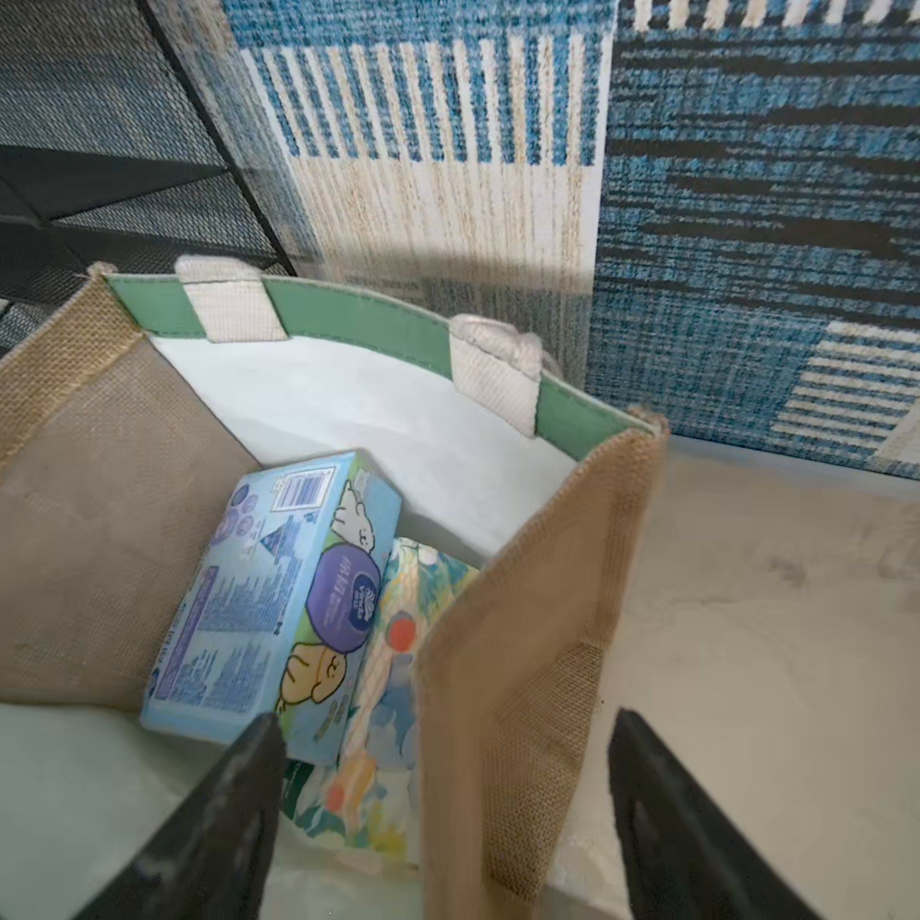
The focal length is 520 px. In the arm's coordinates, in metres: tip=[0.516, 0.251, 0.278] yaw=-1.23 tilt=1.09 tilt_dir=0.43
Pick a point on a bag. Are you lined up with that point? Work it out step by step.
Bag: at (39, 519)
Going straight down, the gripper lands at: (517, 815)
Error right in the image ≈ -0.194 m
Error up in the image ≈ 0.094 m
Image right, in the arm's axes = (cos(yaw), sin(yaw)) = (cos(-1.23), sin(-1.23)) = (0.334, -0.942)
Image up, in the arm's axes = (-sin(yaw), cos(yaw)) = (0.942, 0.334)
Move = error right * image right + error up * image up = -0.194 * (0.334, -0.942) + 0.094 * (0.942, 0.334) = (0.024, 0.214) m
Target = tip + move = (0.516, 0.251) + (0.024, 0.214) = (0.540, 0.465) m
Length of the move = sqrt(0.024^2 + 0.214^2) = 0.215 m
Lined up (within 0.02 m)? 0.215 >= 0.02, so no
